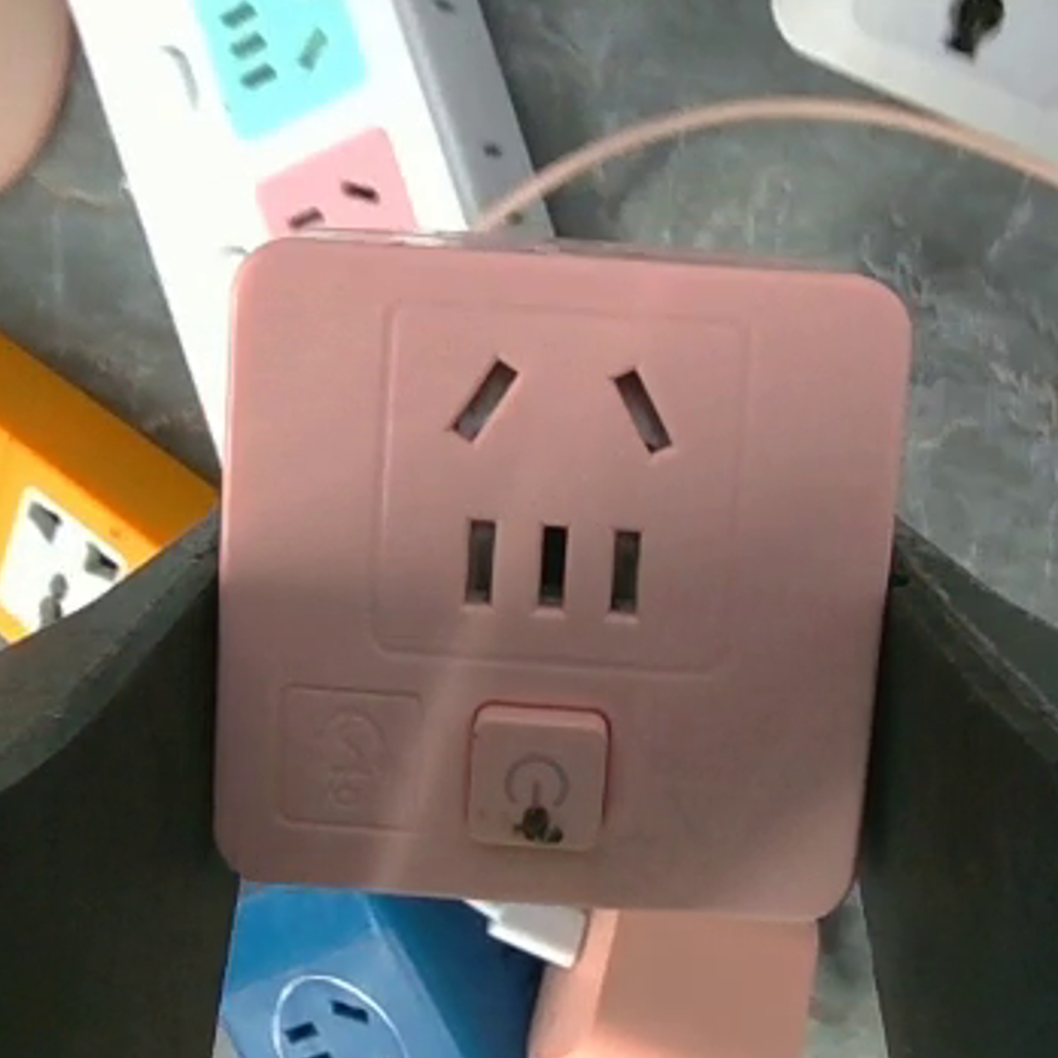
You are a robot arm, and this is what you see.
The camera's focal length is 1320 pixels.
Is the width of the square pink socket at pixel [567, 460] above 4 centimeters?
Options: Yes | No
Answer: Yes
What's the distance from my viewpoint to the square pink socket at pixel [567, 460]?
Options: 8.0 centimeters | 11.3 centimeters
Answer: 11.3 centimeters
